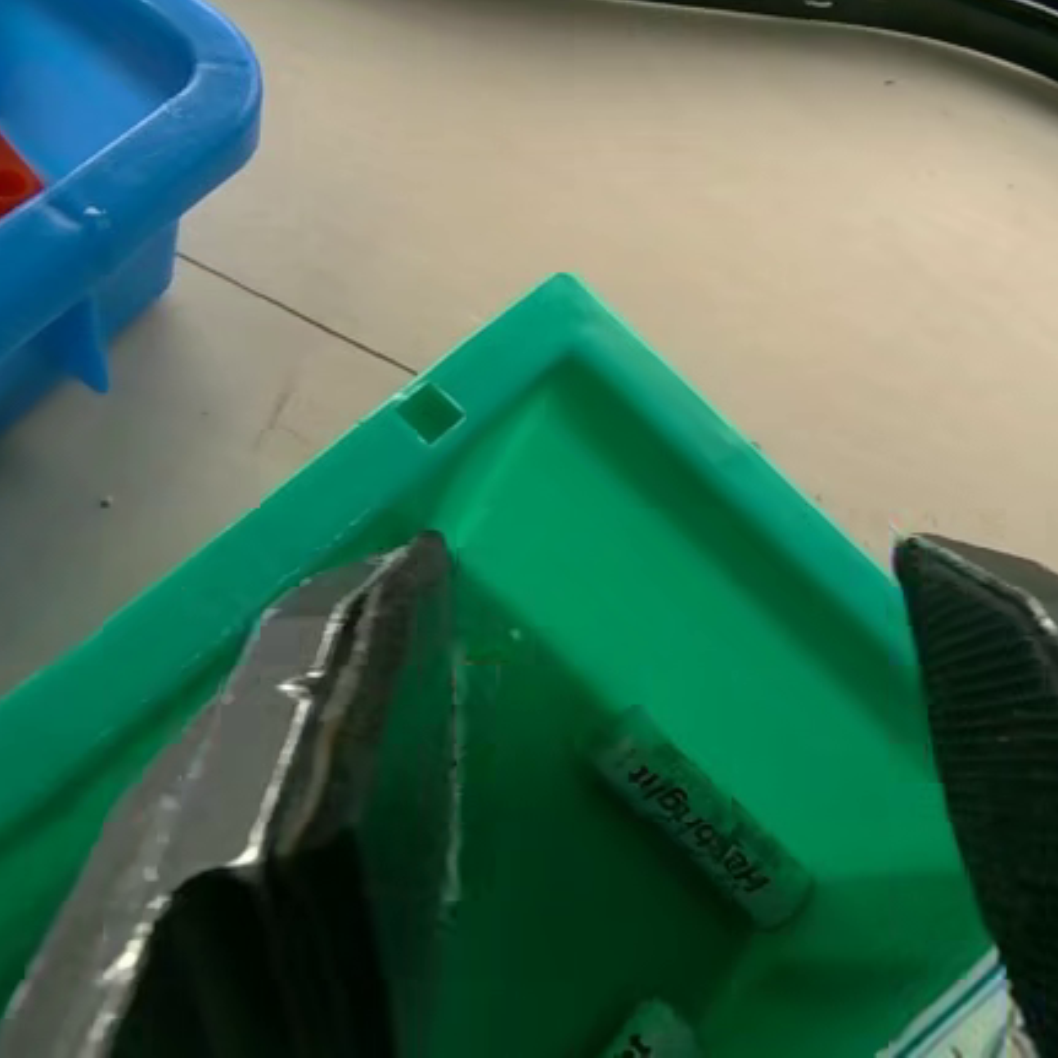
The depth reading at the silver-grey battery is 6.7 inches.
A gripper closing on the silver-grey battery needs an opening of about 0.5 inches.
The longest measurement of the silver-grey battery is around 1.7 inches.
